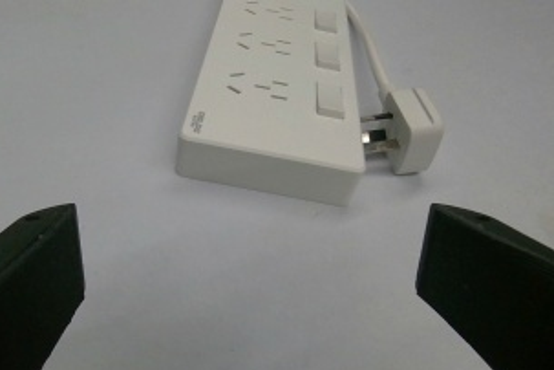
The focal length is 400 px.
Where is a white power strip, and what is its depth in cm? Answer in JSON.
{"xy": [271, 132], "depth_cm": 18.4}
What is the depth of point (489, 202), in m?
0.206
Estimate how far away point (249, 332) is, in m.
0.150
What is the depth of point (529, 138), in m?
0.244
